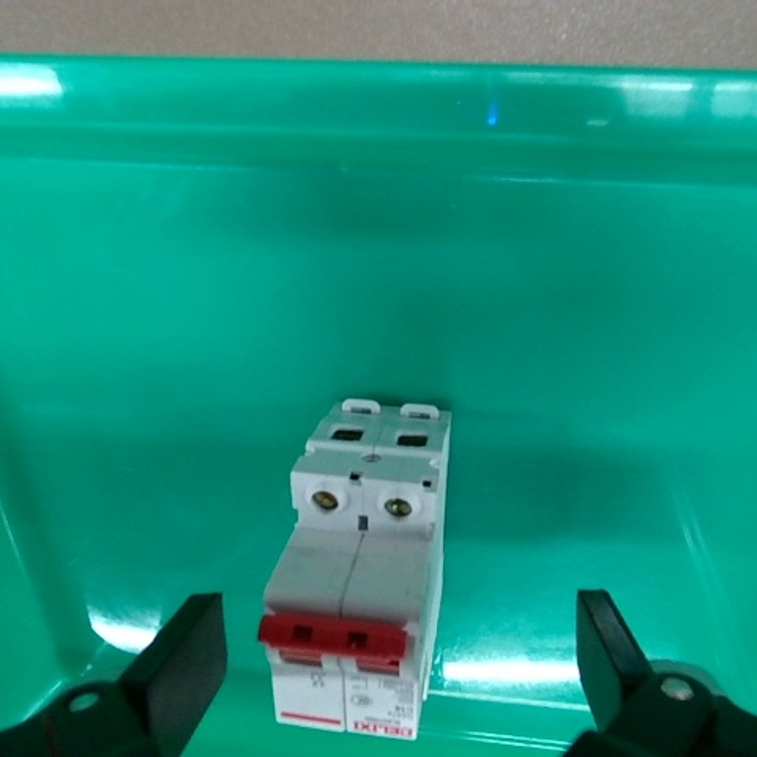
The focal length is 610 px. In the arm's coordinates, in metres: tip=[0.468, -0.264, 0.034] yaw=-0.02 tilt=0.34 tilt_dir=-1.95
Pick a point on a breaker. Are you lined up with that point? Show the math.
Breaker: pixel (347, 630)
Where the gripper would land: (400, 603)
Error right in the picture ~ -0.006 m
Error up in the picture ~ 0.019 m (as if seen from straight overhead; perspective puts the point's pixel below the landing spot)
Picture right, in the arm's axes = (cos(yaw), sin(yaw)) = (cos(-0.02), sin(-0.02)) = (1.000, -0.020)
Picture up, in the arm's axes = (-sin(yaw), cos(yaw)) = (0.020, 1.000)
Move = error right * picture right + error up * picture up = -0.006 * (1.000, -0.020) + 0.019 * (0.020, 1.000) = (-0.006, 0.019) m
New position = tip + move = (0.468, -0.264) + (-0.006, 0.019) = (0.462, -0.245) m
Distance to move = sqrt((-0.006)**2 + 0.019**2) = 0.01992 m
Lined up (within 0.02 m)? 0.01992 < 0.02, so yes
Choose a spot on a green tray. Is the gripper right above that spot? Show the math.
Green tray: pixel (660, 283)
Where the gripper would land: (400, 603)
Error right in the picture ~ 0.065 m
Error up in the picture ~ 0.078 m
Picture right, in the arm's axes = (cos(yaw), sin(yaw)) = (cos(-0.02), sin(-0.02)) = (1.000, -0.020)
Picture up, in the arm's axes = (-sin(yaw), cos(yaw)) = (0.020, 1.000)
Move = error right * picture right + error up * picture up = 0.065 * (1.000, -0.020) + 0.078 * (0.020, 1.000) = (0.067, 0.077) m
New position = tip + move = (0.468, -0.264) + (0.067, 0.077) = (0.535, -0.187) m
Distance to move = sqrt(0.067**2 + 0.077**2) = 0.102 m
Lined up (within 0.02 m)? 0.102 >= 0.02, so no
